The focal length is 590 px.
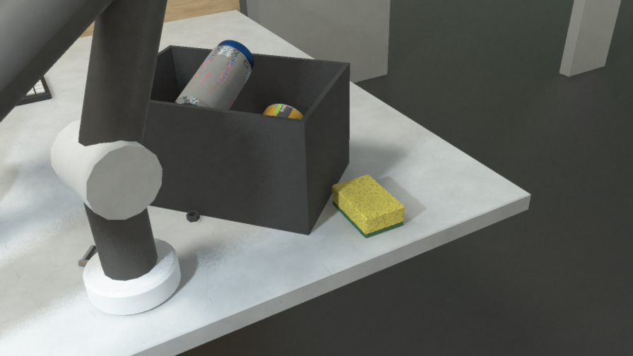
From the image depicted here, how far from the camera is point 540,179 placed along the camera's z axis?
98.12 inches

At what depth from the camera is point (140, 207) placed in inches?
24.72

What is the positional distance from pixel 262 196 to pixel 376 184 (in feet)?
0.54

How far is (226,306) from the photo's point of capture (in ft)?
2.25

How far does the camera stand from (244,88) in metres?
0.94

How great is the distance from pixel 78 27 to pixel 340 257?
416mm

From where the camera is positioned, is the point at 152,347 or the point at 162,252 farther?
the point at 162,252

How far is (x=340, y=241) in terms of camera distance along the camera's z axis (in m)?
0.78

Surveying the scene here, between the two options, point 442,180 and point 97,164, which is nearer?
point 97,164

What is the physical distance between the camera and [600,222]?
7.316ft

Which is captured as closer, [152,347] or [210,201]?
[152,347]

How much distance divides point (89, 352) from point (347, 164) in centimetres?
47.9

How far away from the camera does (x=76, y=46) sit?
1.46m

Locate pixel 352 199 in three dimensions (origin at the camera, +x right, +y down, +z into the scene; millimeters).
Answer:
(49, 29, 808)

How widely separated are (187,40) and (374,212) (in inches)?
35.14

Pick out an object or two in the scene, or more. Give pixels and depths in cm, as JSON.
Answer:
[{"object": "hex key", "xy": [87, 256], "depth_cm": 76.0}, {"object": "sponge", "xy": [367, 205], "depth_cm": 79.4}, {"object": "jar", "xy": [219, 77], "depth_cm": 79.7}, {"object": "nut", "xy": [193, 216], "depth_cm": 82.5}]

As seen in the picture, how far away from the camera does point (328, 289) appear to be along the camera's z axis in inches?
29.16

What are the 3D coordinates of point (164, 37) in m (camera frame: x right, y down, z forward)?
(-0.385, -0.356, 1.501)
